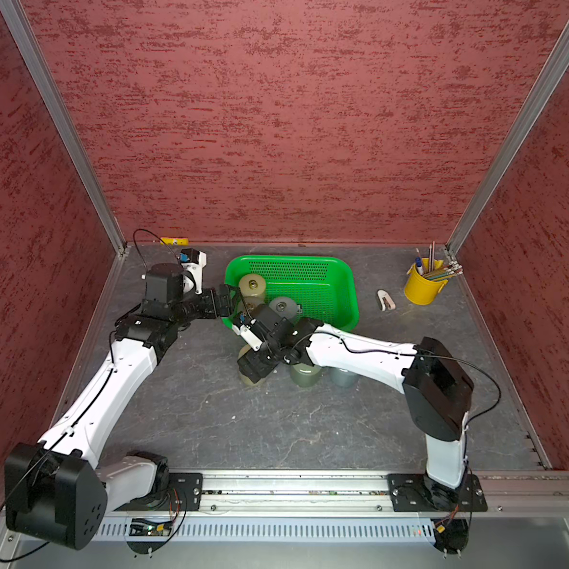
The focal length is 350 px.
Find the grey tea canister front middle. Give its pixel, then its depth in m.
(289, 307), 0.953 m
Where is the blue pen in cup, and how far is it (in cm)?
(419, 263), 103.2 cm
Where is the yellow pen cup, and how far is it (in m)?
(422, 288), 1.026 m
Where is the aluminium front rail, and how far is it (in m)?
(297, 495), 0.768 m
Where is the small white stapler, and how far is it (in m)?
(382, 295), 1.073 m
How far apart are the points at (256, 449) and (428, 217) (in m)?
0.912
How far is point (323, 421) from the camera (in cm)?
85.5
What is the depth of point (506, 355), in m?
0.999
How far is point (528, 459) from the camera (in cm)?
81.2
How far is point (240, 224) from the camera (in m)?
1.198
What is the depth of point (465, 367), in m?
0.949
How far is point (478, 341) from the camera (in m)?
1.009
